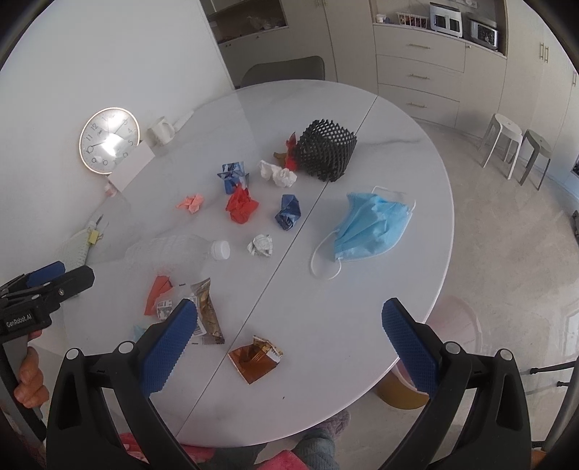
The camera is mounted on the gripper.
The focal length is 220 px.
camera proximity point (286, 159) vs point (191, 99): point (286, 159)
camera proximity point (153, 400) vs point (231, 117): point (153, 400)
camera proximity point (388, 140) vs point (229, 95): point (388, 140)
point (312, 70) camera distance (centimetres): 75
